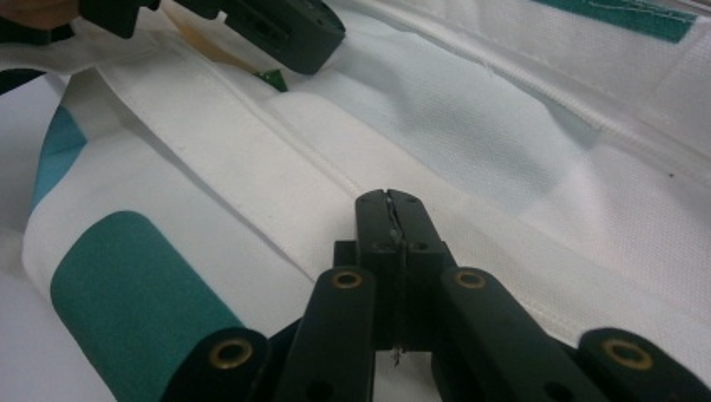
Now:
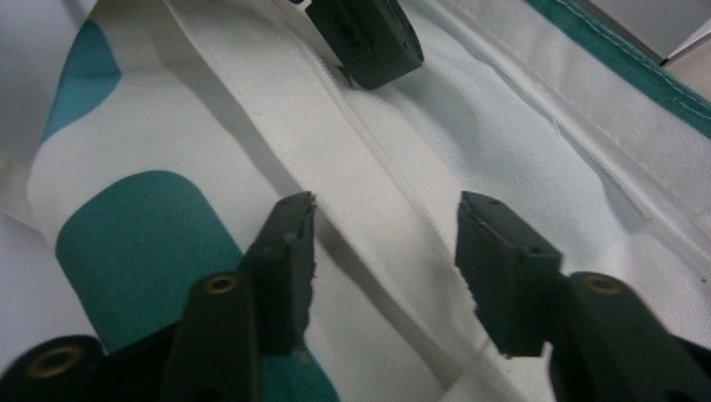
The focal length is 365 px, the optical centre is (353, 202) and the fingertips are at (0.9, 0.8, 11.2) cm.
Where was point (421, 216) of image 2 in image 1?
[351, 194]
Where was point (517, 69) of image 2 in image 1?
[439, 27]
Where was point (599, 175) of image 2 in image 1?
[541, 100]
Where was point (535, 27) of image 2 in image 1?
out of view
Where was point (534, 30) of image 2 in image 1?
out of view
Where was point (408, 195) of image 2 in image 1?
[335, 177]
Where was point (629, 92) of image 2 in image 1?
[540, 11]
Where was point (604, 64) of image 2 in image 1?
out of view
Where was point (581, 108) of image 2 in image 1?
[504, 42]
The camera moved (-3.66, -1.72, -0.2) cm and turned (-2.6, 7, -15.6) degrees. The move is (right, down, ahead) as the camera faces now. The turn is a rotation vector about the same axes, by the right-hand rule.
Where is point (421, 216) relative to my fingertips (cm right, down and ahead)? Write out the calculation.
Match in image 1: (351, 194)
Lens distortion: small
With the camera's turn undone = (351, 194) rotated by (2.6, -7, 15.6) degrees = (311, 171)
Shift in x = 311 - 421 = -110 px
Pixels from centre = 311 - 353 = -42 px
Depth = (focal length × move right - pixels from centre × move ahead) / shift = (365 × (-3.66) - (-42) × (-0.2)) / (-110) = (-1335.9 - 8.4) / (-110) = -1344.3 / (-110) = 12.2 cm
Right of the camera = (x - centre x) × depth / focal length = (421 - 353) × 12.2 / 365 = 2.3 cm
Down from the camera = (y - centre y) × depth / focal length = (216 - 202) × 12.2 / 365 = 0.5 cm
From the fingertips = (right, down, depth) - fingertips = (2.3, 0.5, 12.2) - (0.9, 0.8, 11.2) = (1.4, -0.3, 1.0) cm
Would closing now pinch that exact spot? maybe
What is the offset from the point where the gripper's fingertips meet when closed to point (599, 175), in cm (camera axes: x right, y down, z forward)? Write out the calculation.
Match in image 1: (541, 100)
Lens distortion: small
With the camera's turn undone = (541, 100) rotated by (2.6, -7, 15.6) degrees = (511, 135)
Shift in x = 511 - 599 = -88 px
Pixels from centre = 511 - 353 = 158 px
Depth = (focal length × move right - pixels from centre × move ahead) / shift = (365 × (-3.66) - 158 × (-0.2)) / (-88) = (-1335.9 - (-31.6)) / (-88) = -1304.3 / (-88) = 14.8 cm
Right of the camera = (x - centre x) × depth / focal length = (599 - 353) × 14.8 / 365 = 10.0 cm
Down from the camera = (y - centre y) × depth / focal length = (175 - 202) × 14.8 / 365 = -1.1 cm
From the fingertips = (right, down, depth) - fingertips = (10.0, -1.1, 14.8) - (0.9, 0.8, 11.2) = (9.1, -1.9, 3.6) cm
Would closing now pinch that exact spot? no
